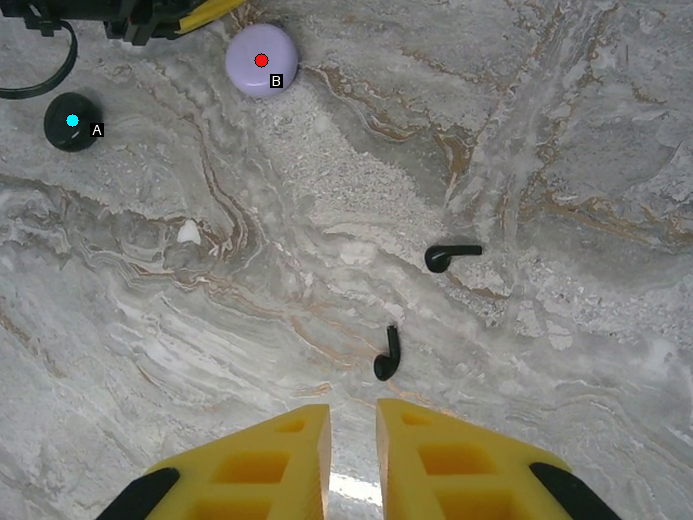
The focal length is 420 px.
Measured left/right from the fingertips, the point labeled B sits 5.9 centimeters to the left.
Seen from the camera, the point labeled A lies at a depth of 34.1 centimeters.
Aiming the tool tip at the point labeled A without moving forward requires 22.5 centimeters to the left and 2.9 centimeters up.
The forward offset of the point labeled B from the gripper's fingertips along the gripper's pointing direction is 24.7 centimeters.
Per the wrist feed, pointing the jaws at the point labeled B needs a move up.
